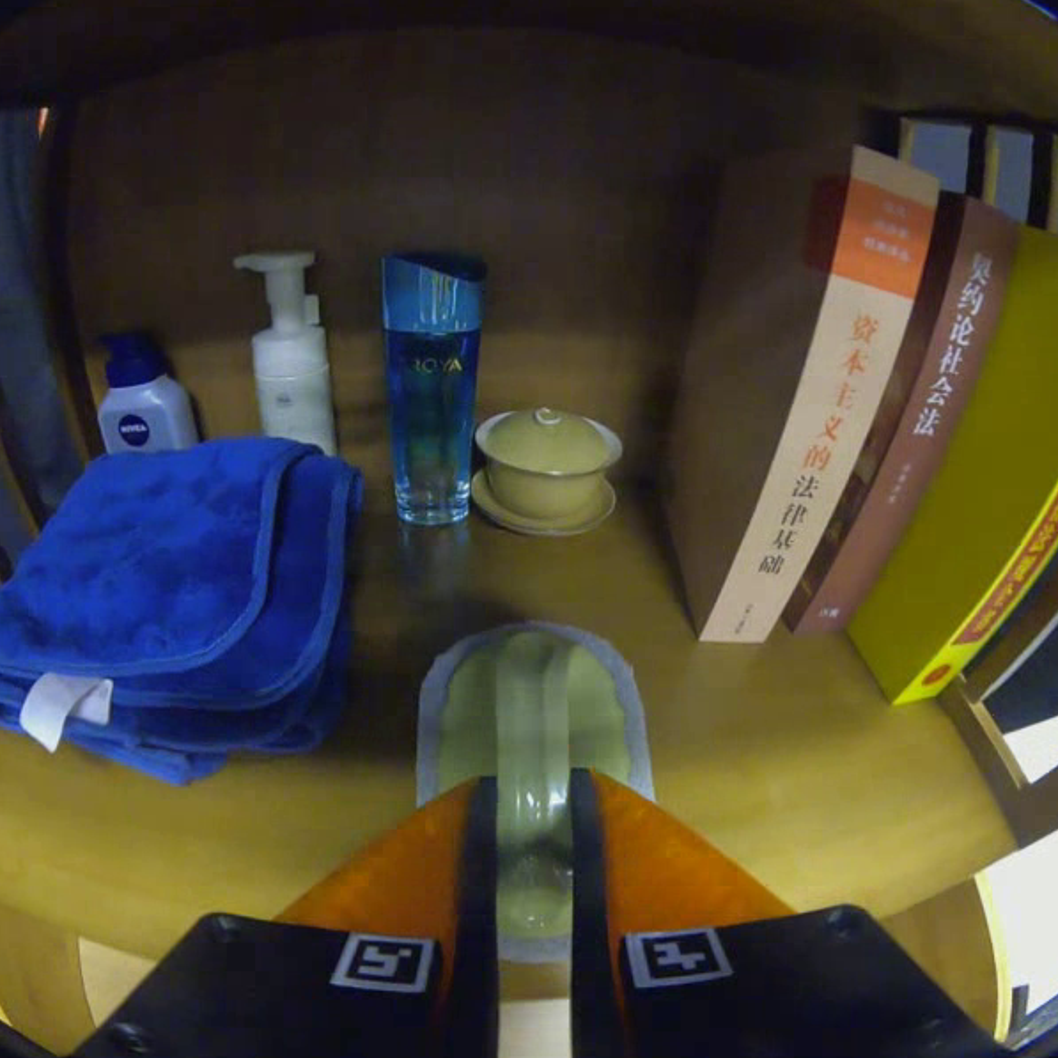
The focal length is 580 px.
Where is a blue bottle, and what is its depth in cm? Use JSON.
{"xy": [435, 280], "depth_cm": 24.4}
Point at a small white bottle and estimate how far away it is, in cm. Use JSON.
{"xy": [286, 348], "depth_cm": 28.4}
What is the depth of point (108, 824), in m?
0.170
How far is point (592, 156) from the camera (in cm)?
25.4
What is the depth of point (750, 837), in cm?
20.0
